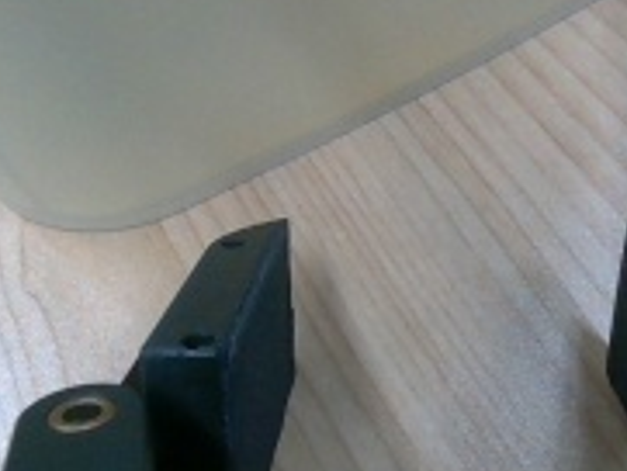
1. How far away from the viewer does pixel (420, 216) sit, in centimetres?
12.3
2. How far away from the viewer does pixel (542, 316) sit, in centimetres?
11.1
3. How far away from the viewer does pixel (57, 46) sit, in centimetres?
9.2
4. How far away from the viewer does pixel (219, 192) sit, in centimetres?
12.7
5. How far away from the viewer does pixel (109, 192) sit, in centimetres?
11.8
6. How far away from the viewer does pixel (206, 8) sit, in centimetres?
9.8
